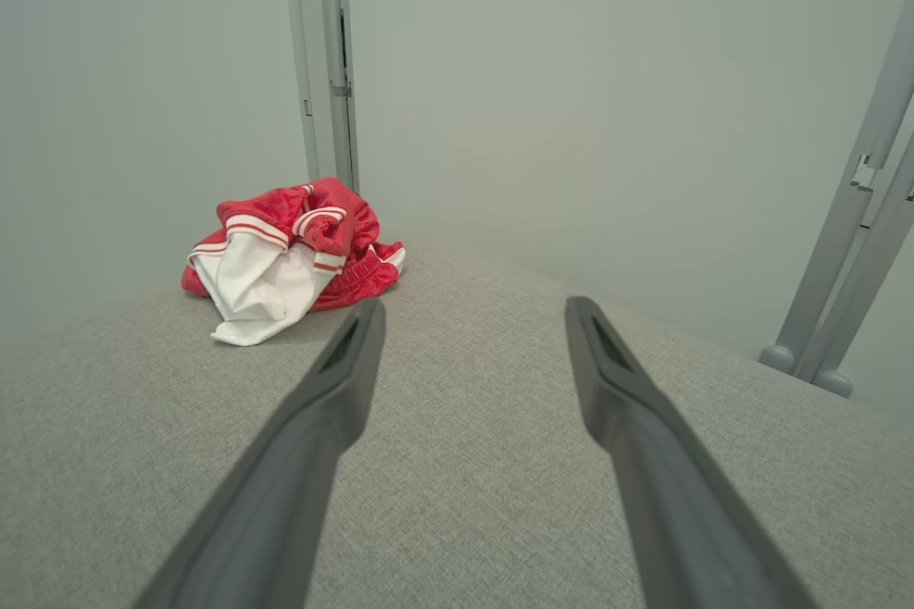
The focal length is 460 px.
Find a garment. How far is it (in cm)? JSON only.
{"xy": [292, 260], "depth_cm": 42.5}
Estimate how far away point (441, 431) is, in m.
0.285
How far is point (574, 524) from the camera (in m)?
0.231
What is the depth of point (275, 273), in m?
0.408
